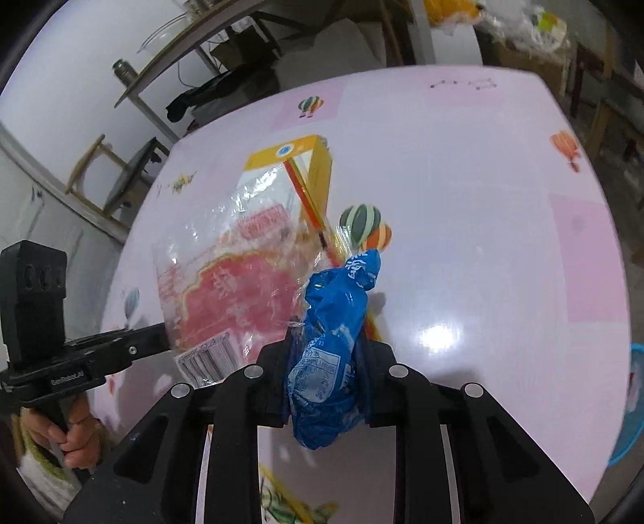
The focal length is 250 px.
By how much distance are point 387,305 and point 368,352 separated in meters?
0.069

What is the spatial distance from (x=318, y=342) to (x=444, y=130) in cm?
21.9

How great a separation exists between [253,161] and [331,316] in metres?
0.193

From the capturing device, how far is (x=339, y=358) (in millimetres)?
83

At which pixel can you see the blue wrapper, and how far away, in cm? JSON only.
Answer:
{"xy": [336, 339], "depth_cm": 8.8}

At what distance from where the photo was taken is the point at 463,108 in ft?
0.637

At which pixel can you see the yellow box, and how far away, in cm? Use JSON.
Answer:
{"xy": [306, 157], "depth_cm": 19.4}

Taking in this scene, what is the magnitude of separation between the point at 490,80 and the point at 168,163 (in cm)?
61.9

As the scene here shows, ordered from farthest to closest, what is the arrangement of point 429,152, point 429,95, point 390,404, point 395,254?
1. point 429,95
2. point 429,152
3. point 395,254
4. point 390,404

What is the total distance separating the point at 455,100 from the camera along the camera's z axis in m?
0.202

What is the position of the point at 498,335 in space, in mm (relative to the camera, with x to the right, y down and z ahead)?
(100, 43, 119)

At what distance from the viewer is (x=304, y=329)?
0.336ft

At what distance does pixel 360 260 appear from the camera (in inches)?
4.47

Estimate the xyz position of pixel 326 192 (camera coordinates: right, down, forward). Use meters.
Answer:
(-0.003, -0.061, 0.206)

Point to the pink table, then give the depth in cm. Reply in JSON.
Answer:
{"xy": [483, 202], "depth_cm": 15.5}

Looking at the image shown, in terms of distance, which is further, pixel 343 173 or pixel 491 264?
pixel 343 173

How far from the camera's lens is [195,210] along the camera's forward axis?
287 millimetres

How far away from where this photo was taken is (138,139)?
1039 millimetres

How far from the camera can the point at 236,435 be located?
0.161ft

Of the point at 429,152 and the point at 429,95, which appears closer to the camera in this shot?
the point at 429,152
